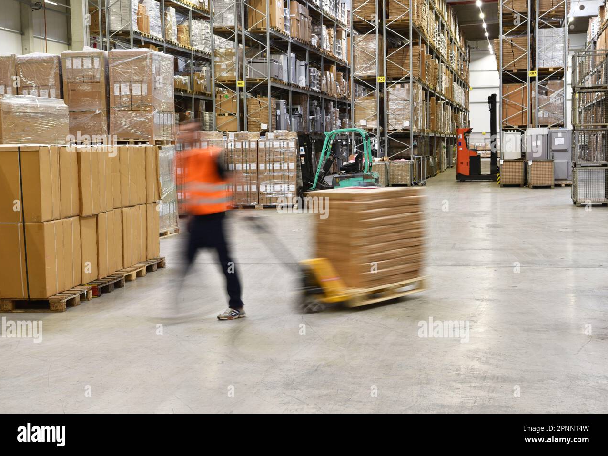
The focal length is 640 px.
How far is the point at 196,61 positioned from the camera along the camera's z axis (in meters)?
18.3

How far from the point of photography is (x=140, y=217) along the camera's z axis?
7.27m

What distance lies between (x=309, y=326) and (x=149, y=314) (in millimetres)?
1446

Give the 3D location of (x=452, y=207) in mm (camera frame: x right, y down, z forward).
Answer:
(3105, -428, 13481)

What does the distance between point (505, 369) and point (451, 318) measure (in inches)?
50.6

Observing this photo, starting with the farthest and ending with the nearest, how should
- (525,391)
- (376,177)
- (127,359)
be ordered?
(376,177) → (127,359) → (525,391)

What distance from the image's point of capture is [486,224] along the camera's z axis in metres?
10.8

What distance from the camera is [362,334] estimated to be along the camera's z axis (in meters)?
4.80

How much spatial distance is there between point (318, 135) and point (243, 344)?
1519 centimetres

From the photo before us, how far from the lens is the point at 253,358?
426 centimetres

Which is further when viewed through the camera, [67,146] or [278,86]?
[278,86]

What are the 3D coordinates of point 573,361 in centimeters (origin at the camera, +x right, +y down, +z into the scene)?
(171, 84, 408)

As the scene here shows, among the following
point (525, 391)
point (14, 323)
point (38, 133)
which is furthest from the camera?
point (38, 133)

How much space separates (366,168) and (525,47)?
794cm

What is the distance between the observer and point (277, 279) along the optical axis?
22.6 ft

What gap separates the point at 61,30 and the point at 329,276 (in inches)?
637

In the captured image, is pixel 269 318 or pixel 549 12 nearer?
pixel 269 318

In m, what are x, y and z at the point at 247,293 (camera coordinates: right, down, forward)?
(-0.55, 0.64, 6.25)

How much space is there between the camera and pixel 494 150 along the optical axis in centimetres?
2148

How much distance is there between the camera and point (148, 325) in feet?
16.9

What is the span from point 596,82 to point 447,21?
13910 millimetres

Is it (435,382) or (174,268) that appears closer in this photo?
(435,382)
